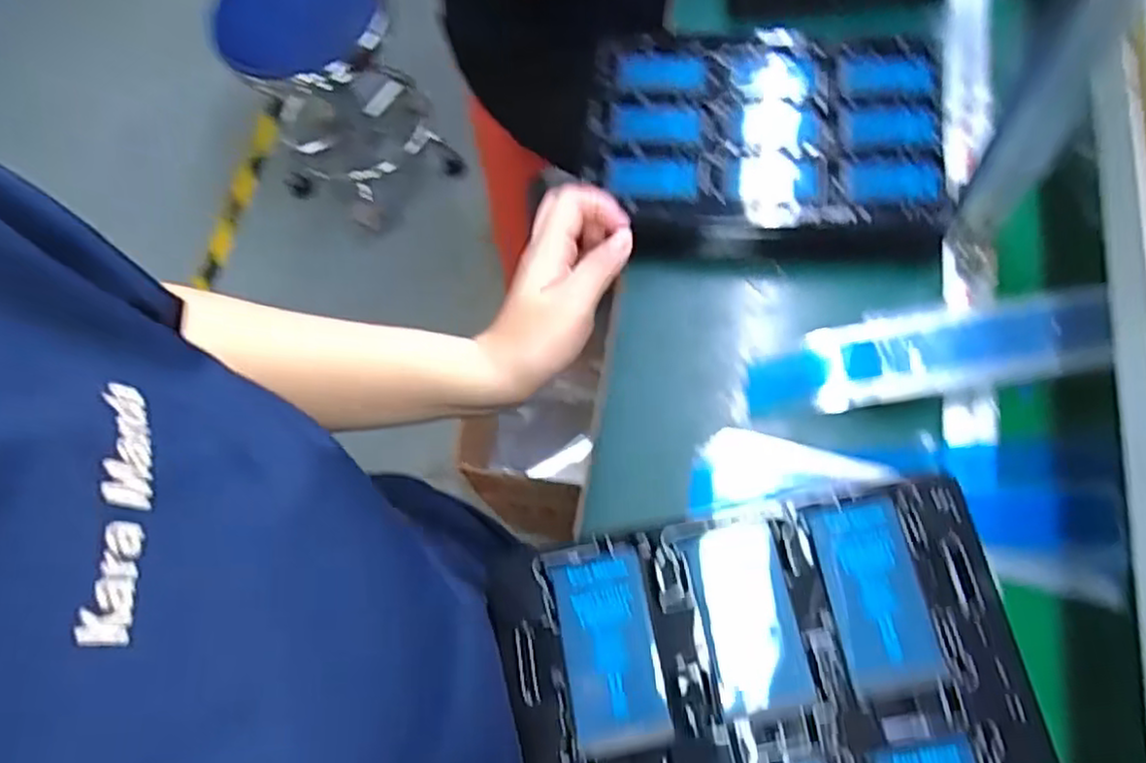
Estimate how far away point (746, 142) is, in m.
0.65
